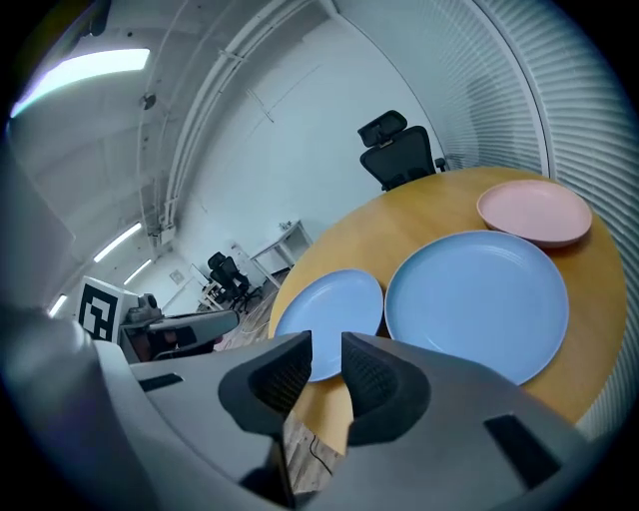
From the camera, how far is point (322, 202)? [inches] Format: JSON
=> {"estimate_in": 77.3}
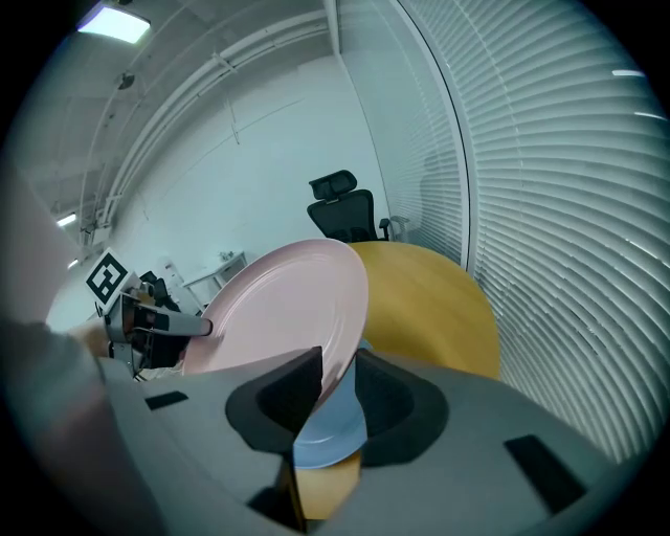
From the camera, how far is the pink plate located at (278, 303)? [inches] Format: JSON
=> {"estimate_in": 7.0}
